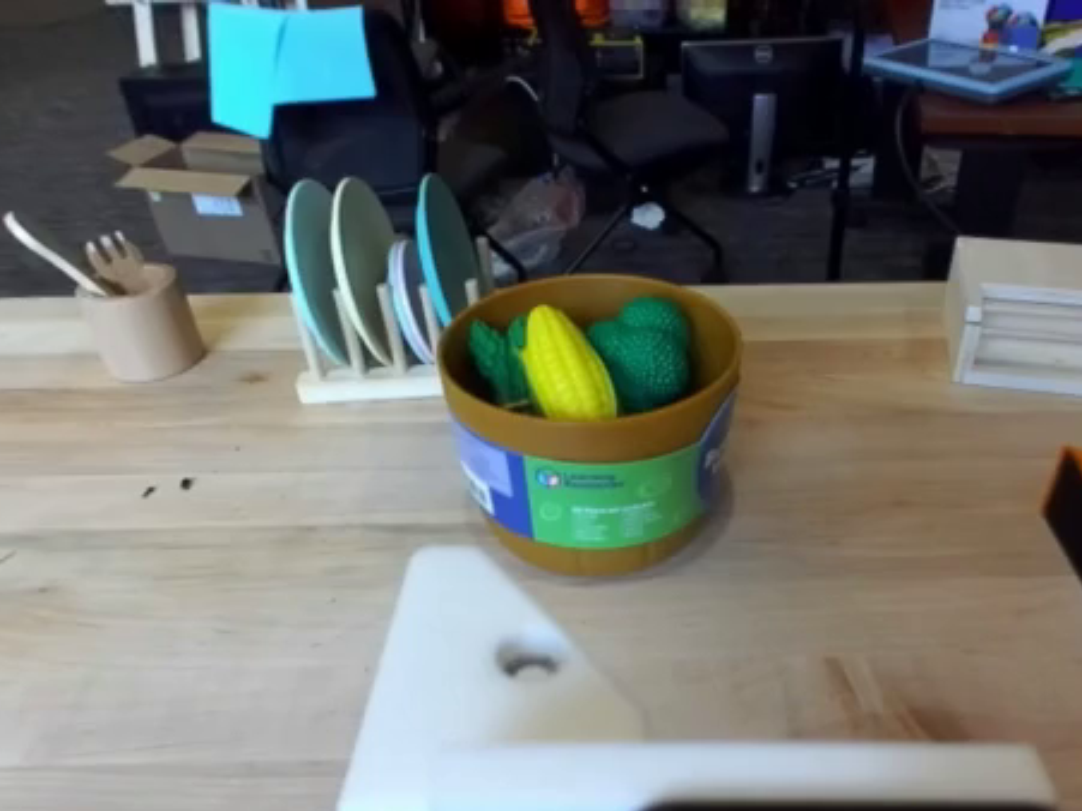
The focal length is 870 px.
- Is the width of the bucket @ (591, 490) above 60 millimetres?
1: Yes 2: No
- 1
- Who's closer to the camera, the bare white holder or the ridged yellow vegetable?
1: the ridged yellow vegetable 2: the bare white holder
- 1
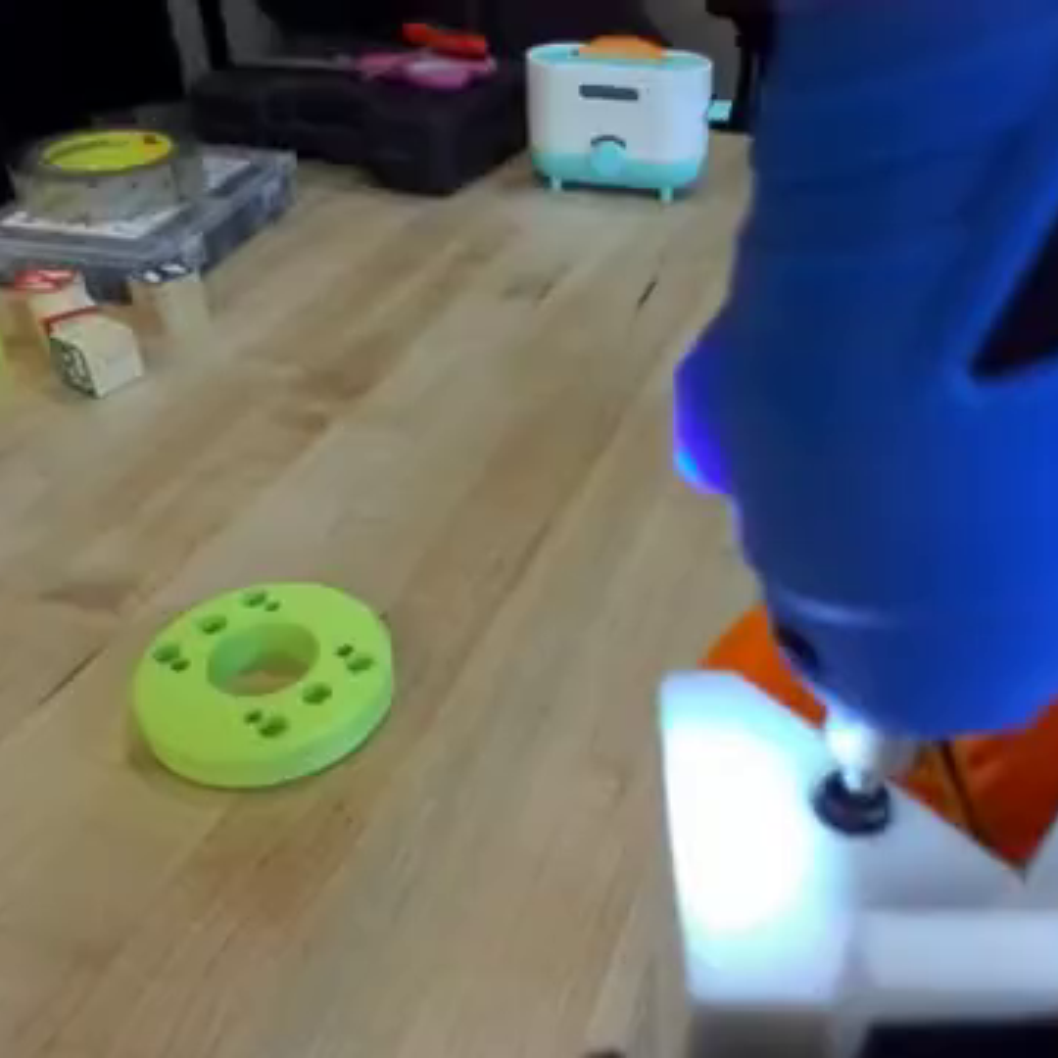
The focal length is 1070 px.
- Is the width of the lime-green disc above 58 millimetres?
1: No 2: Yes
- 2
